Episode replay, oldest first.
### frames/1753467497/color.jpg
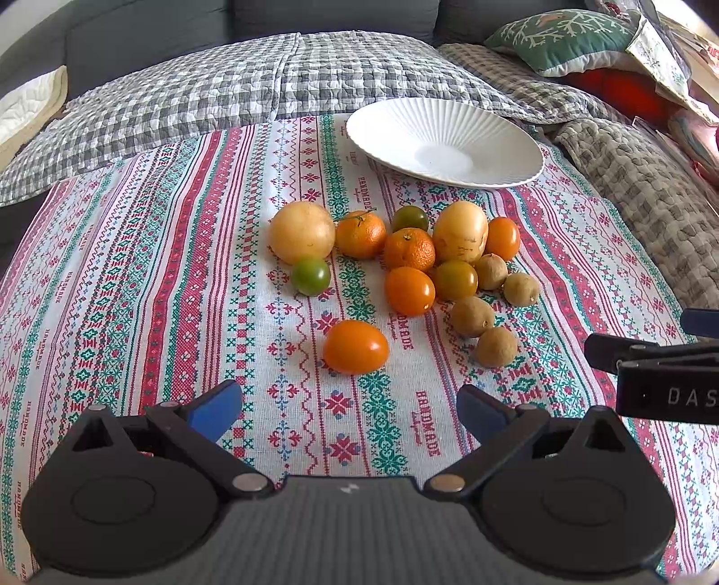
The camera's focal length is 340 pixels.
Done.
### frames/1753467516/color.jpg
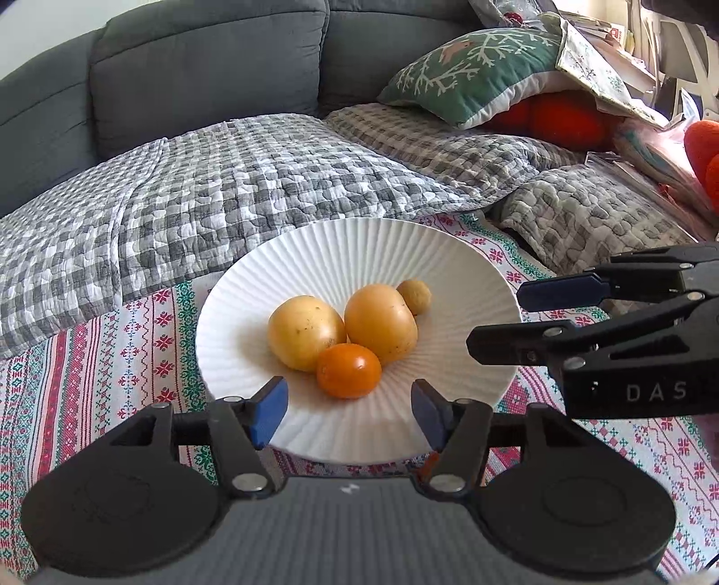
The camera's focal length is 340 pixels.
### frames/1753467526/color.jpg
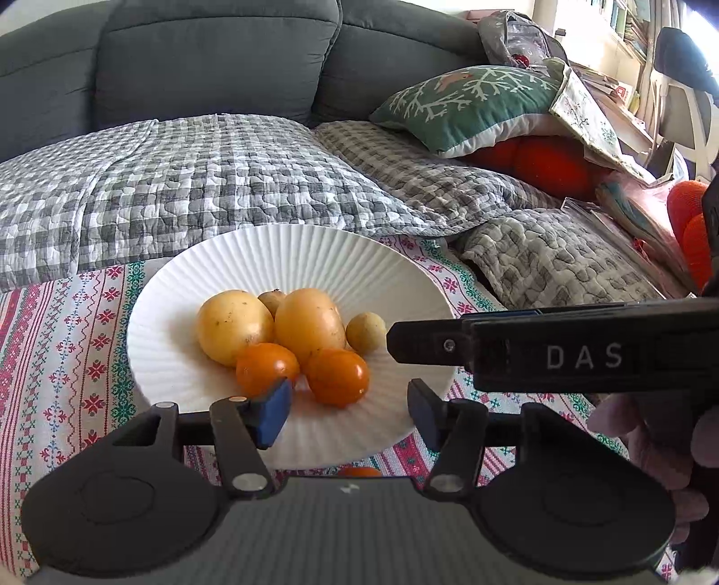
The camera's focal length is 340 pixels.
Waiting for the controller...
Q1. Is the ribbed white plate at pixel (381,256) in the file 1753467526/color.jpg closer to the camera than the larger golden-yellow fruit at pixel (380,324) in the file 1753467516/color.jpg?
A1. no

